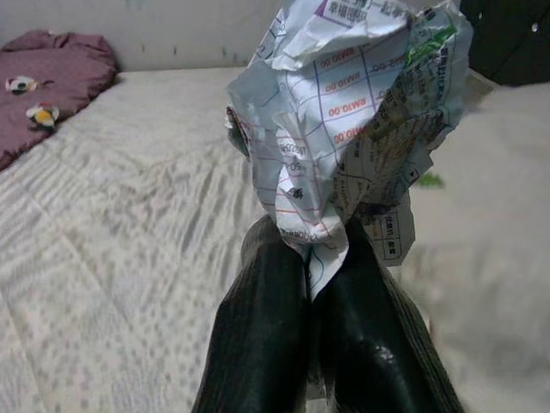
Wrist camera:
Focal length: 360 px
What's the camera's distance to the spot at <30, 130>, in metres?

0.869 metres

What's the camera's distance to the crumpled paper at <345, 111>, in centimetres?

6.4 centimetres

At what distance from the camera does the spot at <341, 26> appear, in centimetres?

6.4 centimetres

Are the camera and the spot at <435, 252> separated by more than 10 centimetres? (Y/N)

Y

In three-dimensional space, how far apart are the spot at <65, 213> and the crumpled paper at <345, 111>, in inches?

25.8 inches

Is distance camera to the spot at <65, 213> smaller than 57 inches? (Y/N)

Y

